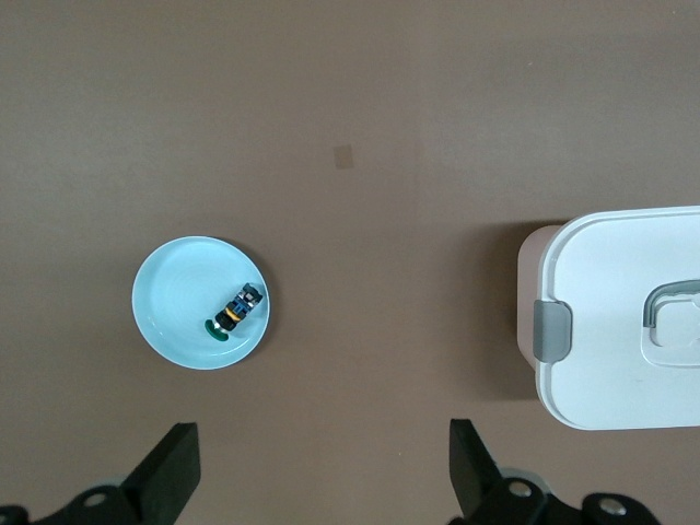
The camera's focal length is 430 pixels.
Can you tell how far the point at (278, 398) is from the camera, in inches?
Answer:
24.1 in
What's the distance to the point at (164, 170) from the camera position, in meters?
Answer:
0.559 m
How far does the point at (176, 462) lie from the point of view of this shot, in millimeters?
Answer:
131 mm
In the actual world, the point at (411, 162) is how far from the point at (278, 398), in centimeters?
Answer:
38.1 cm
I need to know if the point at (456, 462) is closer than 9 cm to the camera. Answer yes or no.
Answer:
no
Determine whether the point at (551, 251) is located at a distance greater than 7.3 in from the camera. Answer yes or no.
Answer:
yes
